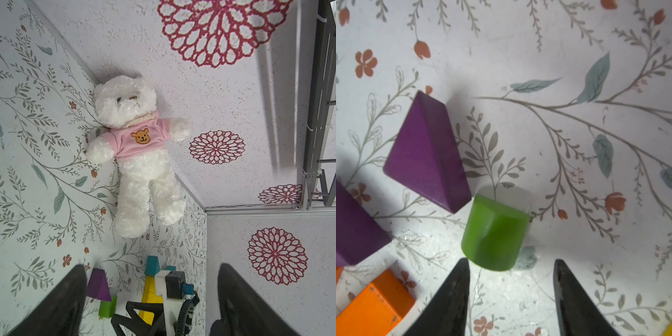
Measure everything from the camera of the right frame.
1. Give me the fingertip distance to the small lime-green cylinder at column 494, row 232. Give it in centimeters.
2.0 cm, roughly.
